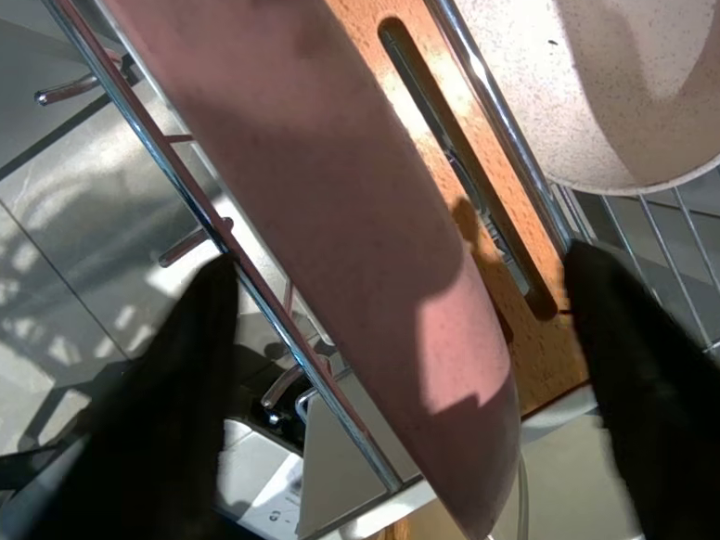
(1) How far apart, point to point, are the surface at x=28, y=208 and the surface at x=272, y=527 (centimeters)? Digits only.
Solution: 50
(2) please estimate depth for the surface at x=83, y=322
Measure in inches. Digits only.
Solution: 31
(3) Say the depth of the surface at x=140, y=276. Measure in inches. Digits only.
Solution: 31
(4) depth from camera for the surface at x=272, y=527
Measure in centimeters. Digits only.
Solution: 58
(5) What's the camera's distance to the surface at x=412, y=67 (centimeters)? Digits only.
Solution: 18
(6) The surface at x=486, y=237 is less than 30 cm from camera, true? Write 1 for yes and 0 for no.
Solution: 1
